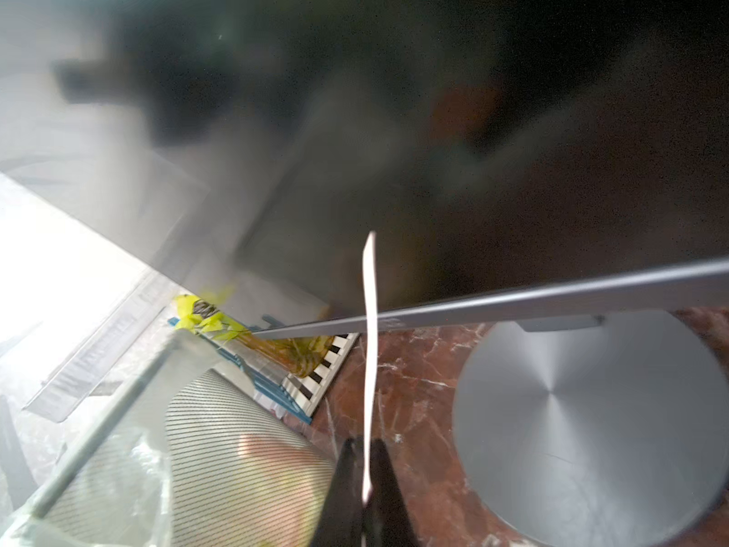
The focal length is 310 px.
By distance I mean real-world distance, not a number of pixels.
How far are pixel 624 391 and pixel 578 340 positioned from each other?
2.01 inches

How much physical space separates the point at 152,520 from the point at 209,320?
395mm

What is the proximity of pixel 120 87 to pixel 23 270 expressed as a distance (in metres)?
0.683

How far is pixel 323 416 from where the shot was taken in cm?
54.2

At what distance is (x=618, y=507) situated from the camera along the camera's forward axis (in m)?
0.186

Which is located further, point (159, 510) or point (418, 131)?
point (159, 510)

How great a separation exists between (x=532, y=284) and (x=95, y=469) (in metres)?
0.264

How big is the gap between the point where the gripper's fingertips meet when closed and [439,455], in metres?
0.264

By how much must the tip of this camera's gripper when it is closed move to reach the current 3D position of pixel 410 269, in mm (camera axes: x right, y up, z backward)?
(20, 53, -38)

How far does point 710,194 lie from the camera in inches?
2.49

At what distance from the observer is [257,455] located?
28.7 cm

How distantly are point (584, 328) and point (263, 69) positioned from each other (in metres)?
0.296

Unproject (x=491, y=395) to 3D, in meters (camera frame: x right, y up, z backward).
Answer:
(0.123, -0.110, -0.298)

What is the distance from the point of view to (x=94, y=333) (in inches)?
23.23

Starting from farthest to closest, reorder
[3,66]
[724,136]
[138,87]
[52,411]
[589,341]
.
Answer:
[52,411]
[589,341]
[3,66]
[138,87]
[724,136]

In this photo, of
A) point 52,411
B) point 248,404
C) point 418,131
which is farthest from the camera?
point 52,411

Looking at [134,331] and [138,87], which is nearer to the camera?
[138,87]

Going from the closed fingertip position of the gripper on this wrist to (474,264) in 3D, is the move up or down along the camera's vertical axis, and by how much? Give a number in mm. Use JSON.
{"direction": "up", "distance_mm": 54}

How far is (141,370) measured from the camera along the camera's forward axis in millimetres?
235

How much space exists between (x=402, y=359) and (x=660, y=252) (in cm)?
40.4

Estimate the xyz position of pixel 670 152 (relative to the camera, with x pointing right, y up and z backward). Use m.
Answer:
(0.060, 0.022, -0.061)

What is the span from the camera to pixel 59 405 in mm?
512

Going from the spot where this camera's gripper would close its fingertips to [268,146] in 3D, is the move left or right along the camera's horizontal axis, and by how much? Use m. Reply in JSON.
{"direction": "left", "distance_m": 0.035}

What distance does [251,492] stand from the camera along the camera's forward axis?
0.868 feet

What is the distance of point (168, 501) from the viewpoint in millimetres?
188

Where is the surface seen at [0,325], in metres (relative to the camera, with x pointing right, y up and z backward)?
(-0.647, -0.086, -0.537)

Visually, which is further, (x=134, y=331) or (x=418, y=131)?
(x=134, y=331)
